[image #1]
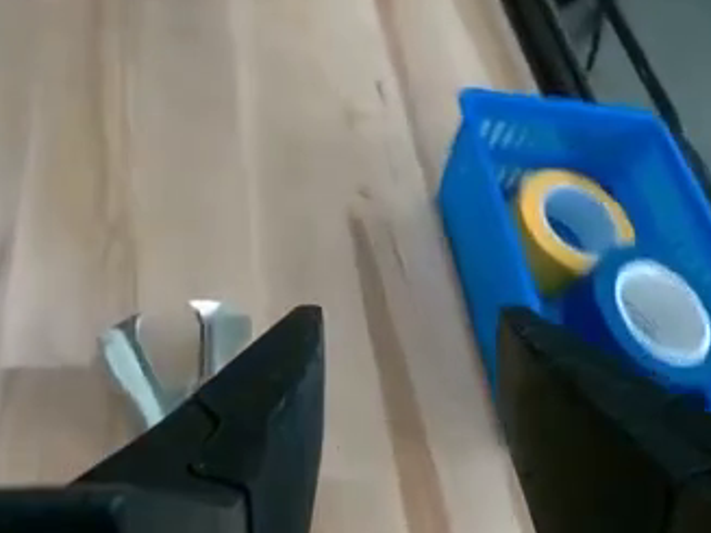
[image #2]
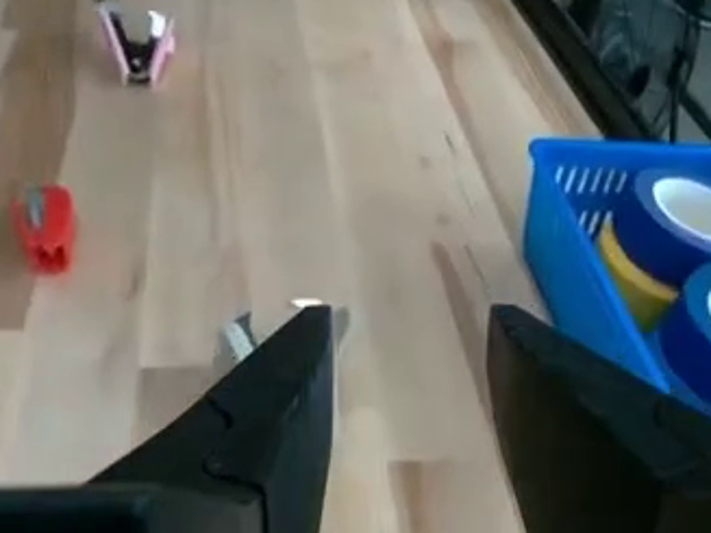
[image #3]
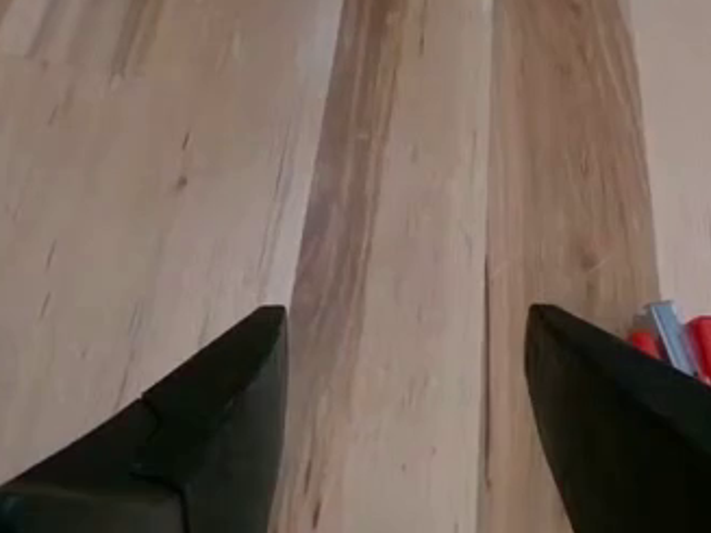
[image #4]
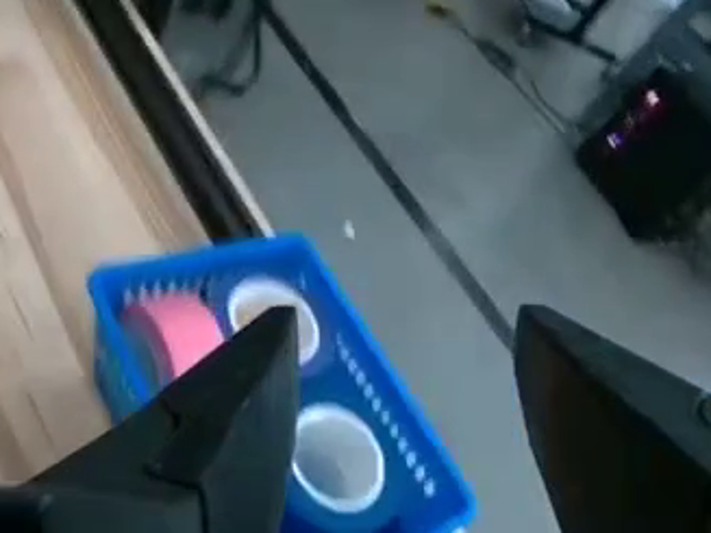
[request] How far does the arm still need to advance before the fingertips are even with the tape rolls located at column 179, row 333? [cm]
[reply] approximately 14.1cm
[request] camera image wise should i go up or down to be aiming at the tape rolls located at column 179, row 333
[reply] down
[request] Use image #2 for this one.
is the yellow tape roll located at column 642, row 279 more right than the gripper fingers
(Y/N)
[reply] Y
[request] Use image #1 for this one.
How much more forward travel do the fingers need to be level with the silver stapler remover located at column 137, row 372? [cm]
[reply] approximately 9.4cm
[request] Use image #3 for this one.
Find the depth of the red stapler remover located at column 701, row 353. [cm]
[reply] approximately 14.9cm
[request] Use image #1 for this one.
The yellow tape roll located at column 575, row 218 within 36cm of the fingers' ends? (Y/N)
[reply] Y
